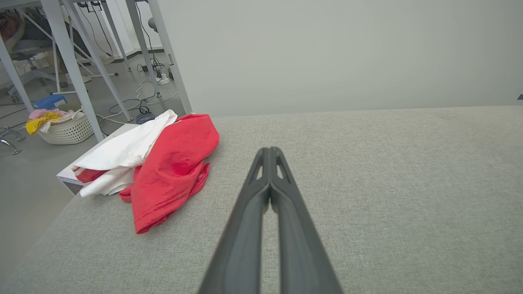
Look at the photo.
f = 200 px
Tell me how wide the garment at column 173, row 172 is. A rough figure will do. roughly 80 mm
